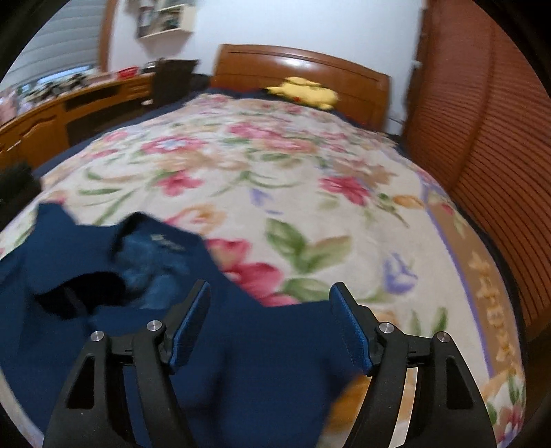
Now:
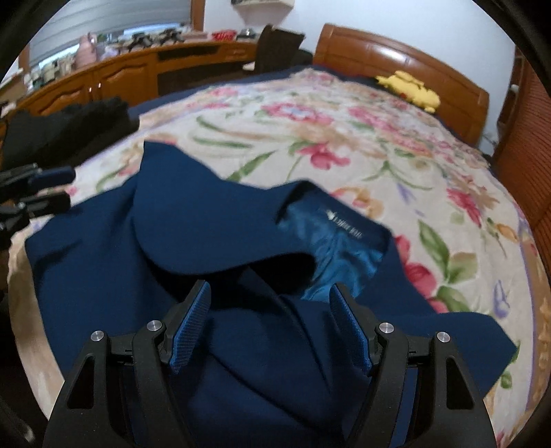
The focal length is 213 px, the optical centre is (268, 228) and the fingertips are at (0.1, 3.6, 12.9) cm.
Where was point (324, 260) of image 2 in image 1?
[146, 276]
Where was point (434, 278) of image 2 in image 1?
[280, 272]
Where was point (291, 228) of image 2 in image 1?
[125, 255]
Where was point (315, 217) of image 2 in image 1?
[145, 242]
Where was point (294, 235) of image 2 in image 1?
[126, 259]
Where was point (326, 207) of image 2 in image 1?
[157, 231]
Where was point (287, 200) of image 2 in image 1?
[119, 233]
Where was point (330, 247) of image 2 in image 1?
[153, 265]
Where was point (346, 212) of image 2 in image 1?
[170, 232]
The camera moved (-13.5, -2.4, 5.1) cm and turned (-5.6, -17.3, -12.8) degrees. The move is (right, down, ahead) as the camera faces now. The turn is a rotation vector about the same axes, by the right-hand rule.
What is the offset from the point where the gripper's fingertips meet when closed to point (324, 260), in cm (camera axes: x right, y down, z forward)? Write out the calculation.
Match in image 1: (146, 276)
Lens distortion: too large to triangulate
Estimated depth ≈ 19.8 cm
Right of the camera ≈ 5.4 cm
Down from the camera ≈ 3.1 cm
Offset = (right, down, depth) − fingertips = (5.4, 3.1, 19.8) − (0.1, 3.6, 12.9) = (5.3, -0.5, 6.9) cm
Between the fingers? no
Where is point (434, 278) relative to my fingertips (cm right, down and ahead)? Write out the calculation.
Match in image 1: (280, 272)
Lens distortion: too large to triangulate
Estimated depth ≈ 21.2 cm
Right of the camera ≈ 22.0 cm
Down from the camera ≈ 6.6 cm
Offset = (right, down, depth) − fingertips = (22.0, 6.6, 21.2) − (0.1, 3.6, 12.9) = (21.9, 3.0, 8.3) cm
Between the fingers? no
